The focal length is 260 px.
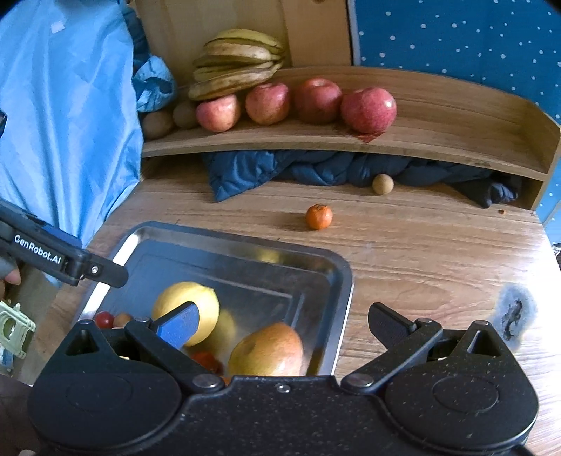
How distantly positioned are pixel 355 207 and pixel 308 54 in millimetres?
238

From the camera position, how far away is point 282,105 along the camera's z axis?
317mm

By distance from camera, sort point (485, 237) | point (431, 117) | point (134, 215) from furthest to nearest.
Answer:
point (134, 215) > point (431, 117) > point (485, 237)

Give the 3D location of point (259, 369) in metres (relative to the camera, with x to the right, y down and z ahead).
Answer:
(-0.016, 0.084, 0.157)

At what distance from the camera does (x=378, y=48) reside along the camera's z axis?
273 mm

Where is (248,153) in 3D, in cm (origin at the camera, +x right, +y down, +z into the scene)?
(-4.7, -11.8, 33.8)

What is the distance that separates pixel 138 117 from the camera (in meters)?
0.373

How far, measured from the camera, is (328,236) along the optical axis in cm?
28.9

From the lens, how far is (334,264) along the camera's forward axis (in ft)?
0.814

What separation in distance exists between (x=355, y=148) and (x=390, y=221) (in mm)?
96

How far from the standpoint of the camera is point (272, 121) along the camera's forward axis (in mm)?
336

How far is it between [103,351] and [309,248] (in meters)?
0.222

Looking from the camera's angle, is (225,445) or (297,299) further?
(297,299)

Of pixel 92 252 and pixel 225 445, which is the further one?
pixel 92 252

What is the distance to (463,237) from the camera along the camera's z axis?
25.5cm

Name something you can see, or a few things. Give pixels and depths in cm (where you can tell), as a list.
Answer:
- cherry tomato (104,319): 23.3 cm
- yellow lemon (182,302)
- pear (270,351): 16.5 cm
- dark blue cloth (280,168): 34.7 cm
- tan round fruit (382,183): 30.7 cm
- steel tray (336,274): 24.5 cm

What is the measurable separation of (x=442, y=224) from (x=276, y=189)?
0.736 feet

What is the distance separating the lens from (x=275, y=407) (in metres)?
0.048
